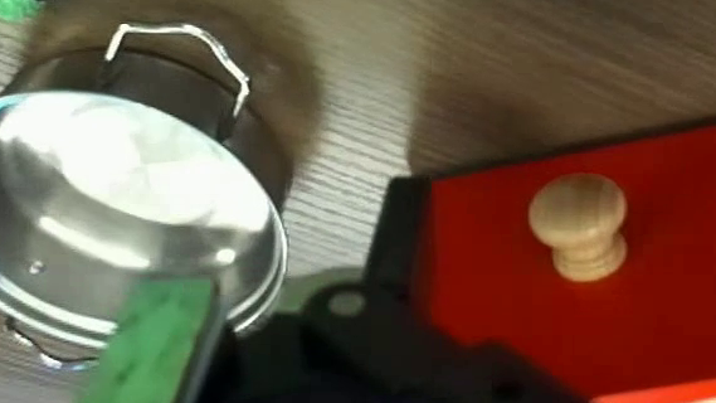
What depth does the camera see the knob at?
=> 216 mm
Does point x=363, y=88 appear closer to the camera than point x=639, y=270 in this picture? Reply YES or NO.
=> NO
